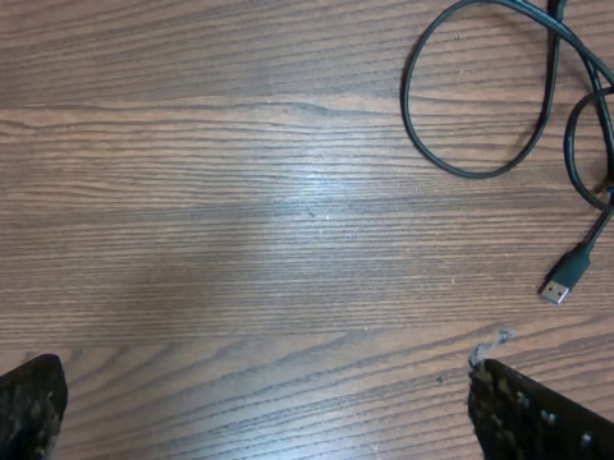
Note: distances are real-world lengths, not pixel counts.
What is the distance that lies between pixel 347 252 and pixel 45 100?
22.7 centimetres

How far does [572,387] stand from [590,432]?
0.29 m

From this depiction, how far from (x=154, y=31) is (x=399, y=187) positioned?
0.20 meters

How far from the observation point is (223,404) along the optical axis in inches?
10.89

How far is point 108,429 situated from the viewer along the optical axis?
26.7 cm

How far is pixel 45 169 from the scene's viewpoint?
0.26 m

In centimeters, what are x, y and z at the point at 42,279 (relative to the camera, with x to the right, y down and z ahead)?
(-17.6, 3.3, 26.1)

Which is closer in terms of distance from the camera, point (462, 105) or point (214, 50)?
point (214, 50)

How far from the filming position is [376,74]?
11.44 inches

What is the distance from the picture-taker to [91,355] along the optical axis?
265 millimetres

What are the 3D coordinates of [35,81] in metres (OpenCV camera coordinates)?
(-0.181, -0.099, 0.260)

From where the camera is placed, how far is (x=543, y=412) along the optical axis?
0.08 m

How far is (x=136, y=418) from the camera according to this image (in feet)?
0.88

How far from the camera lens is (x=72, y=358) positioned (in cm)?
26.3

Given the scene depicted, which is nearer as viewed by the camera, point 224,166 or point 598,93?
point 224,166

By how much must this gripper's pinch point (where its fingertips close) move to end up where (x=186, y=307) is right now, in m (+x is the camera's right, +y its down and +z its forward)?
(-0.072, 0.018, 0.179)

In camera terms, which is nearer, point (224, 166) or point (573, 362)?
point (224, 166)

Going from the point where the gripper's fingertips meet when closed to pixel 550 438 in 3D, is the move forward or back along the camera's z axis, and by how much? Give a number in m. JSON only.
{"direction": "back", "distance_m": 0.021}

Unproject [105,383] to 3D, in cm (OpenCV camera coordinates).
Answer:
(-13.5, 10.3, 26.6)

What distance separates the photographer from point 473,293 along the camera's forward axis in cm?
29.9

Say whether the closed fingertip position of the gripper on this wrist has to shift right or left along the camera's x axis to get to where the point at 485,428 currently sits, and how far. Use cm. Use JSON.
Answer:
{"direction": "right", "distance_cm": 4.8}

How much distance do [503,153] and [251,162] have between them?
176 millimetres

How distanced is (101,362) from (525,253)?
0.987ft

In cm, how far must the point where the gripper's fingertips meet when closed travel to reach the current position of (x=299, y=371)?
19.9

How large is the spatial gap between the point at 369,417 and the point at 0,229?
279 millimetres
